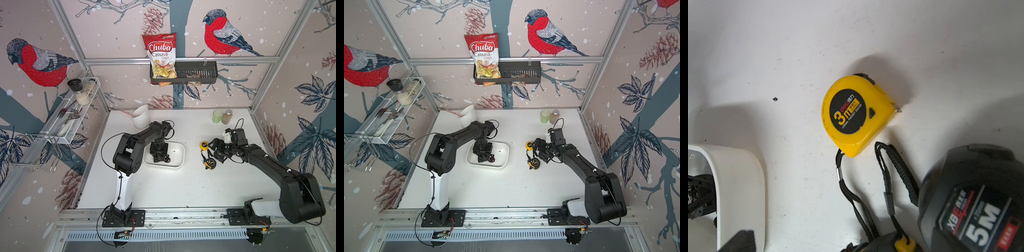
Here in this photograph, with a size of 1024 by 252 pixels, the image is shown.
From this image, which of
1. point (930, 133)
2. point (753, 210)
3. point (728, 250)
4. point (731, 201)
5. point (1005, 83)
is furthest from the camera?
point (753, 210)

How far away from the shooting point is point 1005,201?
0.114 m

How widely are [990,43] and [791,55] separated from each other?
7.58 inches

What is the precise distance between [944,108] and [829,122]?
0.303ft

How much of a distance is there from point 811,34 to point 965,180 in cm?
19.5

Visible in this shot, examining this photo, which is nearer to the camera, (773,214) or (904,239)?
(904,239)

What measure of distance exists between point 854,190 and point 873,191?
0.020m

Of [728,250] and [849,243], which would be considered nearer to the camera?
[728,250]

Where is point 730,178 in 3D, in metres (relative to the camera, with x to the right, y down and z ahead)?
(-0.136, 0.052, 0.221)

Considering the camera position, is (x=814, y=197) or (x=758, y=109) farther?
(x=758, y=109)

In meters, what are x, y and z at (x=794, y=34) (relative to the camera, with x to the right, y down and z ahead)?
(-0.072, -0.099, 0.240)

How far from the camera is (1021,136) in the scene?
143 millimetres

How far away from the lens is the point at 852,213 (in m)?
0.207

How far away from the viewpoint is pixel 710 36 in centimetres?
33.9

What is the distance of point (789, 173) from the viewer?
248mm

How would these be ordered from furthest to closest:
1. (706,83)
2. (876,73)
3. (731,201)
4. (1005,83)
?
(706,83)
(731,201)
(876,73)
(1005,83)

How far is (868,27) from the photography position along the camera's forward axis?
0.634ft

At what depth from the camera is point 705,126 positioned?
35.1cm

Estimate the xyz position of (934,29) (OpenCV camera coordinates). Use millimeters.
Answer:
(60, -69, 166)

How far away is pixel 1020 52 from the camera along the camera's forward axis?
0.465ft

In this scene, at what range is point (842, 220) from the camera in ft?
0.695

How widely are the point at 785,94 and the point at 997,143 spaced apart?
21.0 cm

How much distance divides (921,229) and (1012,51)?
120 millimetres
